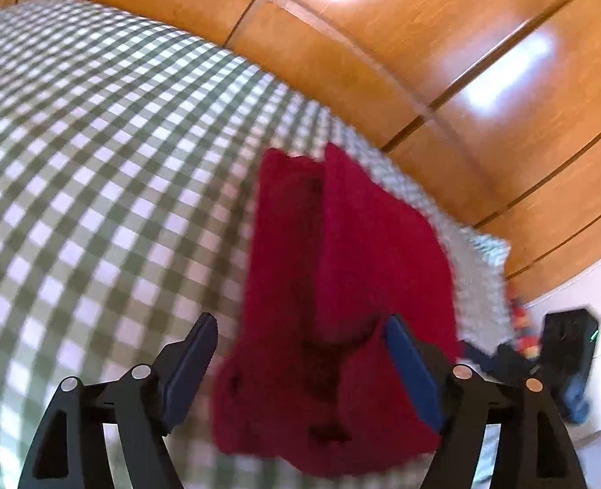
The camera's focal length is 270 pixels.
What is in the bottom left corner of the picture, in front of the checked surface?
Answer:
A black gripper finger.
is the green-and-white checked bedcover at (81, 174) more distant from the lens than the glossy wooden panelled wall at (435, 41)
Write 1 for yes and 0 for no.
Answer:
0
Does the spot at (492, 82) lie farther from the camera than the spot at (162, 42)? Write 1 for yes and 0 for no.
Answer:
1
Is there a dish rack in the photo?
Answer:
No, there isn't.
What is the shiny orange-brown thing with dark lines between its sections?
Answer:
It is a glossy panel that looks like wood.
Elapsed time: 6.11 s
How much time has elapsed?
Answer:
The elapsed time is 6.11 s.
Can you see whether the spot at (104, 154) or the spot at (316, 20) is farther from the camera? Reply in plain English.
Answer:
Ranking the spot at (104, 154) and the spot at (316, 20) by depth, the farther comes out as the spot at (316, 20).
What's the camera's distance to the spot at (247, 99)? Reply in plain English.
Answer:
In this image, the depth of the spot at (247, 99) is roughly 32.2 cm.
